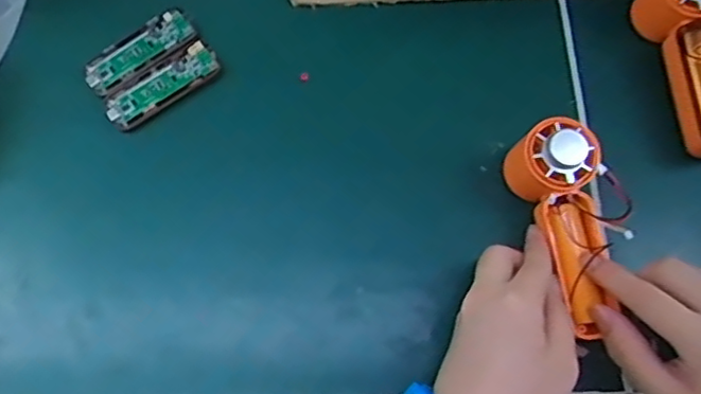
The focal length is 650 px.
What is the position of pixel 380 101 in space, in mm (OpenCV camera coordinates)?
(20, -67, 455)

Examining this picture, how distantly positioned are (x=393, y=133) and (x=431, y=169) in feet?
0.117

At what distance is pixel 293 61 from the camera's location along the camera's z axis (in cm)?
45.5

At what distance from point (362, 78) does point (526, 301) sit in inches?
7.62

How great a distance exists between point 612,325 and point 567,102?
16.1 cm

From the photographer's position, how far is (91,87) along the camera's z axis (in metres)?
0.432

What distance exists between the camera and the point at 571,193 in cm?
40.3

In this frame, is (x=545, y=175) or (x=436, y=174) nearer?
(x=545, y=175)

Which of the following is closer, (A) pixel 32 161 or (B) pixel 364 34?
(A) pixel 32 161

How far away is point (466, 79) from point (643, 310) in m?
0.189

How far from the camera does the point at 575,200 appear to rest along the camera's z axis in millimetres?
407

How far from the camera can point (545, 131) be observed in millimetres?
402

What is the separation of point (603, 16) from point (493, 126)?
0.388 feet

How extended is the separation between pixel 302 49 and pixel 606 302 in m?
0.254

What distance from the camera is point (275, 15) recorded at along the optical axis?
1.528 feet

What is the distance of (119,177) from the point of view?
0.430 meters

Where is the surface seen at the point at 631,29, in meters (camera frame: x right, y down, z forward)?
(0.198, -0.119, 0.479)

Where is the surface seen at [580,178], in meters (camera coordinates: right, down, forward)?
(0.134, -0.011, 0.394)

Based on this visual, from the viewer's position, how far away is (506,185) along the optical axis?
441 millimetres

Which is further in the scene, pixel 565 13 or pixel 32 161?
pixel 565 13

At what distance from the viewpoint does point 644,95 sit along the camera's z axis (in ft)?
1.505
